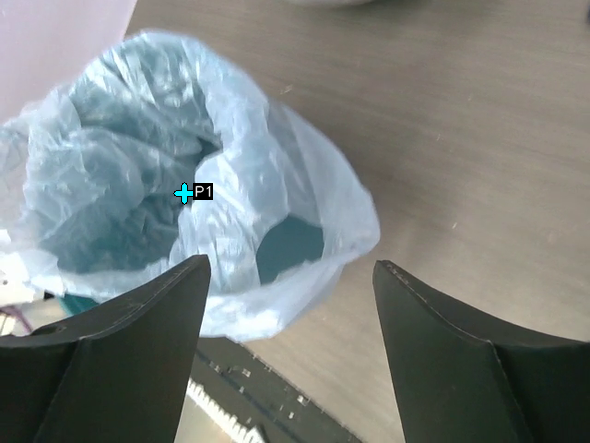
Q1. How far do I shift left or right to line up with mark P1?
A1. That's 134 millimeters to the left.

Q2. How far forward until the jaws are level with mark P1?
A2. 224 millimeters ahead.

